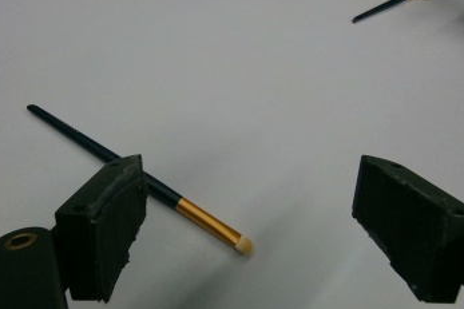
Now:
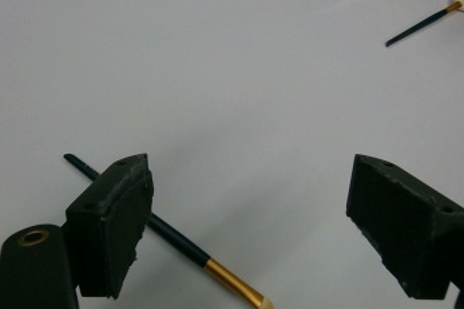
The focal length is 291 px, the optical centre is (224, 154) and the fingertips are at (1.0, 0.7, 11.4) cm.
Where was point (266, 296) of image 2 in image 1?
[245, 235]
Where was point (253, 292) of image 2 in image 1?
[230, 230]
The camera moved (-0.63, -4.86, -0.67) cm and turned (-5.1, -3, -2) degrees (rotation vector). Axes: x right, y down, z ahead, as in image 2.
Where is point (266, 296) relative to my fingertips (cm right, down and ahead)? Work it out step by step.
In image 1: (245, 235)
Lens distortion: small
Corrected for the turn = (245, 235) rotated by (5.1, 3, 2) degrees = (257, 209)
Parallax in y = 209 - 296 = -87 px
Pixels from centre = 209 - 154 = 55 px
Depth = (focal length * move down - pixels from centre * move ahead) / parallax = (291 * (-4.86) - 55 * (-0.67)) / (-87) = (-1414.26 - (-36.85)) / (-87) = -1377.41 / (-87) = 15.8 cm
Right of the camera = (x - centre x) * depth / focal length = (266 - 224) * 15.8 / 291 = 2.3 cm
Down from the camera = (y - centre y) * depth / focal length = (296 - 154) * 15.8 / 291 = 7.7 cm
Offset = (right, down, depth) - fingertips = (2.3, 7.7, 15.8) - (1.0, 0.7, 11.4) = (1.3, 7.0, 4.4) cm
Between the fingers? no
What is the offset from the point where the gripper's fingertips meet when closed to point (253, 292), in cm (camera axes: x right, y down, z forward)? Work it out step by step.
In image 1: (230, 230)
Lens distortion: small
Corrected for the turn = (230, 230) rotated by (5.1, 3, 2) degrees = (243, 203)
Parallax in y = 203 - 292 = -89 px
Pixels from centre = 203 - 154 = 49 px
Depth = (focal length * move down - pixels from centre * move ahead) / parallax = (291 * (-4.86) - 49 * (-0.67)) / (-89) = (-1414.26 - (-32.83)) / (-89) = -1381.43 / (-89) = 15.5 cm
Right of the camera = (x - centre x) * depth / focal length = (253 - 224) * 15.5 / 291 = 1.5 cm
Down from the camera = (y - centre y) * depth / focal length = (292 - 154) * 15.5 / 291 = 7.4 cm
Offset = (right, down, depth) - fingertips = (1.5, 7.4, 15.5) - (1.0, 0.7, 11.4) = (0.5, 6.7, 4.1) cm
Between the fingers? no
